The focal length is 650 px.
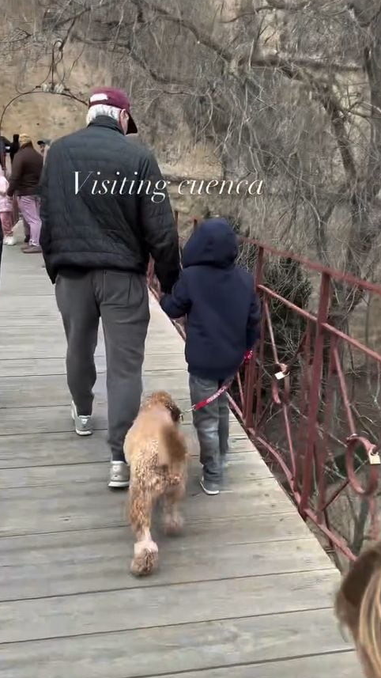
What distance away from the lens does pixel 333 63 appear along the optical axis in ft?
26.1

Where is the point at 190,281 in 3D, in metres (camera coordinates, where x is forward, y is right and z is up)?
(2.55, 0.00, 0.23)

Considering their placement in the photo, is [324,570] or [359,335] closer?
[324,570]

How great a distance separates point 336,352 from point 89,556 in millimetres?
1238

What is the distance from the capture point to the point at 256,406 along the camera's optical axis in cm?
426

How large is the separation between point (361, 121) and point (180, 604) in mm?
7570

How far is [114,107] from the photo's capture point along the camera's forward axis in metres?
2.57

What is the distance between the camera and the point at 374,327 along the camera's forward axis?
10.3 m

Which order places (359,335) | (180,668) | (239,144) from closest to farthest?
(180,668)
(239,144)
(359,335)

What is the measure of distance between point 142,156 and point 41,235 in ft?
1.80

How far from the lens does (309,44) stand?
7803 mm

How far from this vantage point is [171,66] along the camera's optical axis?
27.8 ft

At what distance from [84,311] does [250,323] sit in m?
0.68

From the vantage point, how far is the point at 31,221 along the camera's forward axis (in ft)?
26.8

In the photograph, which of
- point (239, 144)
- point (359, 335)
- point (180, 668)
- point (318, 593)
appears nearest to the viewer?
point (180, 668)

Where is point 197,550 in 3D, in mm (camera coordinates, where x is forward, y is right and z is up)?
(2350, 24, -761)

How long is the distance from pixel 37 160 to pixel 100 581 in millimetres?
6380

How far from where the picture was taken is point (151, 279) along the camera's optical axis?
22.0ft

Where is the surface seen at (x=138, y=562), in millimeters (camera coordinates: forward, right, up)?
(2155, -171, -737)

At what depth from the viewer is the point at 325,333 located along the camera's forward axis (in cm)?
282

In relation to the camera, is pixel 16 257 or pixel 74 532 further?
pixel 16 257

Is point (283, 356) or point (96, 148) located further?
point (283, 356)

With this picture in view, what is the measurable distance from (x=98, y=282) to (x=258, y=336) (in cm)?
71
